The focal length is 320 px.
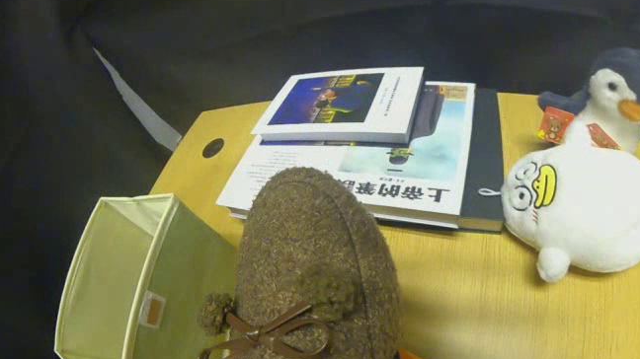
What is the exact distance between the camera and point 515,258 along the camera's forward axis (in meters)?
0.326

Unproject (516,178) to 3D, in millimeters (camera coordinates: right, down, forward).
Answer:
(215, -8, 314)

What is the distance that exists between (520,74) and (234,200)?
0.558m

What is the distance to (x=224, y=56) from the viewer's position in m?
0.711

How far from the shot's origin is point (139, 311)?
27.6 centimetres

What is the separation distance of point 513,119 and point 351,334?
51.4cm

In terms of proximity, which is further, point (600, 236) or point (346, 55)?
point (346, 55)

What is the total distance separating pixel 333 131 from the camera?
42.7 centimetres

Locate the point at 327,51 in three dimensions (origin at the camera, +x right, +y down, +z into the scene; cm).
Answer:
(0.3, -30.6, 63.0)

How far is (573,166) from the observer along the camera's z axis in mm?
258

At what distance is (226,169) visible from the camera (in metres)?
0.629

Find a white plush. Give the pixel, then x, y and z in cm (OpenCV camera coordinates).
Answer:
[584, 209], at (24.9, 2.3, 23.3)

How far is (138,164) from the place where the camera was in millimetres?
993

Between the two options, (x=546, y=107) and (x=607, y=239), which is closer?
(x=607, y=239)

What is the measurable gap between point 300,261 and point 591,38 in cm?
61.5

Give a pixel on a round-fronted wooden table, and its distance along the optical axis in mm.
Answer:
(613, 352), 197 mm

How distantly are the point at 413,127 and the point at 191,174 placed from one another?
47.8 cm

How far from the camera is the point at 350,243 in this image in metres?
0.124

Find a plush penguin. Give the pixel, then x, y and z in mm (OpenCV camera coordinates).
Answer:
(623, 96), at (294, -119, 212)

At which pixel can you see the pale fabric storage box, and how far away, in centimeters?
[139, 318], 27.3 centimeters

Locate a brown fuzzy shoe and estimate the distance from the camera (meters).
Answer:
(312, 283), 0.113 meters

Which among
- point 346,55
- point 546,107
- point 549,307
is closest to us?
point 549,307
